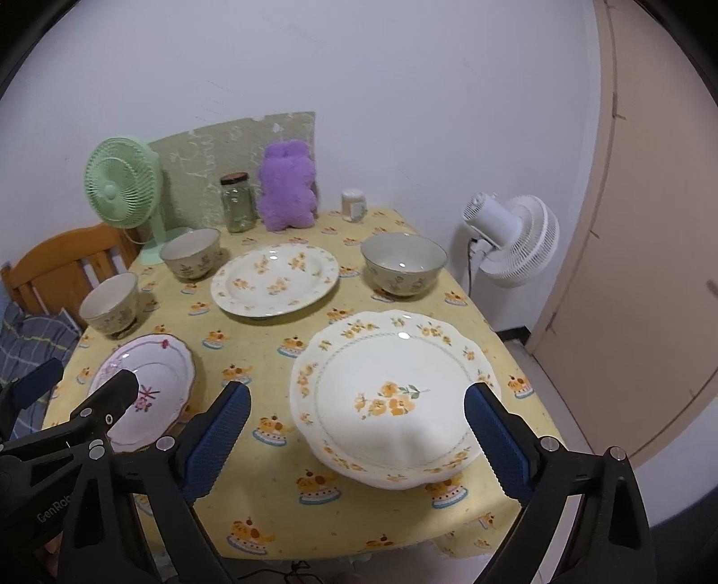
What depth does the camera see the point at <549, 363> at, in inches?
Close to 43.8 in.

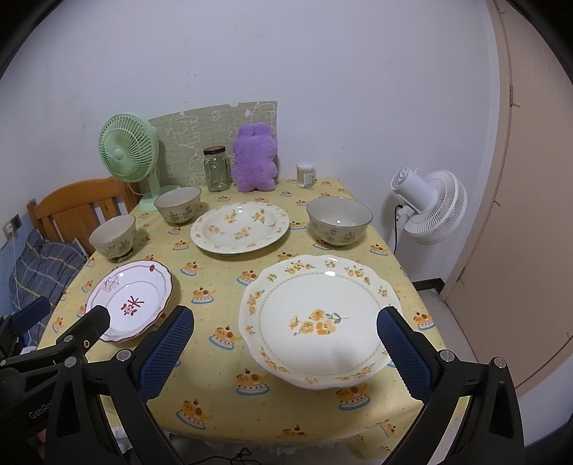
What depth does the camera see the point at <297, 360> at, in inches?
Close to 9.3 in.

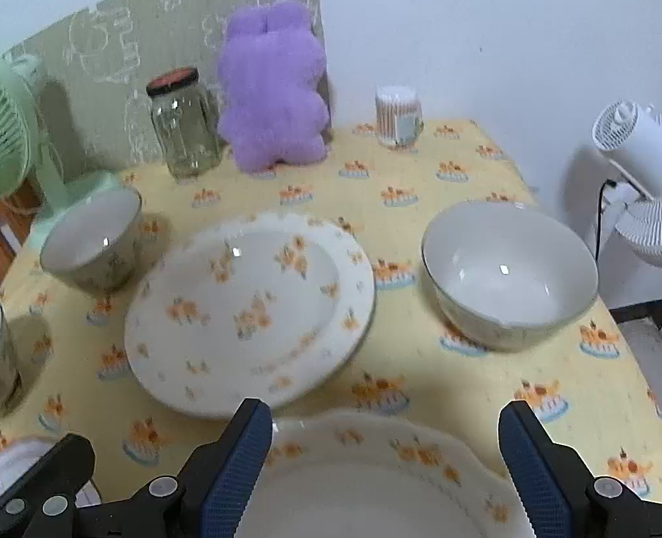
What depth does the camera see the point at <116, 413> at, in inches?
Close to 10.9 in.

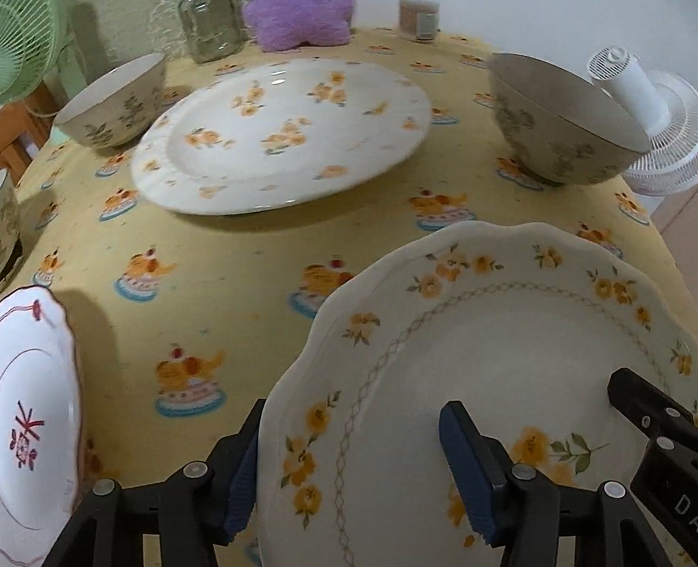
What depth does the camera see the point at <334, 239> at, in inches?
Close to 6.9 in.

